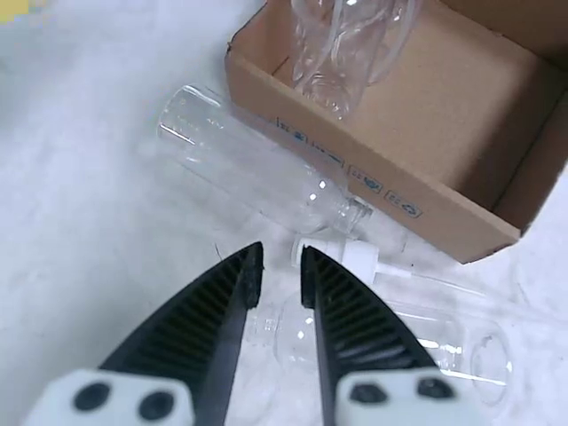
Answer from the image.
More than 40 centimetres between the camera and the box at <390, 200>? No.
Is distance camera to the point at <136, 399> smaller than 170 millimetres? Yes.
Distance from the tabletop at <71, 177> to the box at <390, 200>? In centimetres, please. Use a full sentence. Measured in 3D, the distance from the box at <390, 200> to the tabletop at <71, 177> is 17.6 centimetres.
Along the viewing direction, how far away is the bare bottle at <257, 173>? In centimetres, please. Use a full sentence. The z-distance from the camera to the bare bottle at <257, 173> is 23.2 centimetres.
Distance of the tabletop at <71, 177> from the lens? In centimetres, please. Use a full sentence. From the lens, the tabletop at <71, 177> is about 22.7 centimetres away.
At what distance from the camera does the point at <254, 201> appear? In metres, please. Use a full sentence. In this image, the depth of the point at <254, 201> is roughly 0.226 metres.
